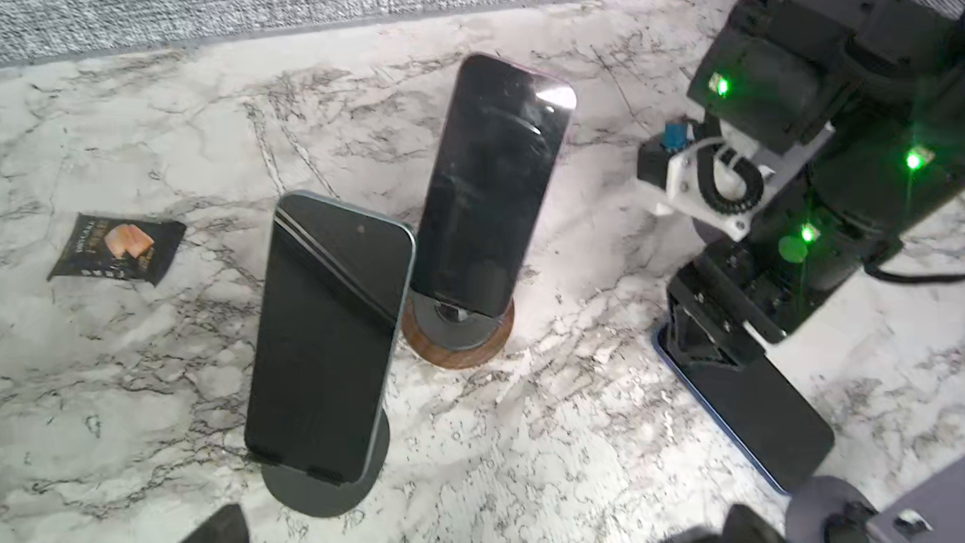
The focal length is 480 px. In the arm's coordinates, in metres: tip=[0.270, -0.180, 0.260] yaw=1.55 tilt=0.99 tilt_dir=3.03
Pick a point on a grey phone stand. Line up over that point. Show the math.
Grey phone stand: pixel (960, 524)
Spot straight below the gripper: (422, 537)
Offset right in the image ~ 0.304 m
Offset up in the image ~ 0.004 m
Image right, in the arm's axes = (cos(yaw), sin(yaw)) = (cos(1.55), sin(1.55)) = (0.021, 1.000)
Image up, in the arm's axes = (-sin(yaw), cos(yaw)) = (-1.000, 0.021)
Move = offset right * image right + offset up * image up = 0.304 * (0.021, 1.000) + 0.004 * (-1.000, 0.021) = (0.002, 0.304) m
Goal = tip + move = (0.270, -0.180) + (0.002, 0.304) = (0.272, 0.124) m
Length of the move = sqrt(0.002**2 + 0.304**2) = 0.304 m
Lined up already (within 0.02 m)? 0.304 >= 0.02, so no
